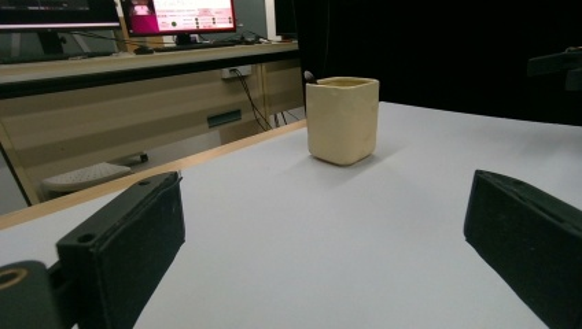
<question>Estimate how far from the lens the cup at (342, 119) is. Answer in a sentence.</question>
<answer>The cup at (342, 119) sits 0.382 m from the camera.</answer>
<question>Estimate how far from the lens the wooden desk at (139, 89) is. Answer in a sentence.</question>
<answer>The wooden desk at (139, 89) sits 1.307 m from the camera.</answer>
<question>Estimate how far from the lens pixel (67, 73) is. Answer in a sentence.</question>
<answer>Pixel (67, 73) sits 1.026 m from the camera.</answer>
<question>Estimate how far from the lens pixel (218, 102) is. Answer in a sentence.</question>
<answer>Pixel (218, 102) sits 1.593 m from the camera.</answer>
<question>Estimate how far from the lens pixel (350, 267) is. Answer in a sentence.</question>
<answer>Pixel (350, 267) sits 0.240 m from the camera.</answer>
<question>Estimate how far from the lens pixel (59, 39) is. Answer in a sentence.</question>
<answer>Pixel (59, 39) sits 1.466 m from the camera.</answer>
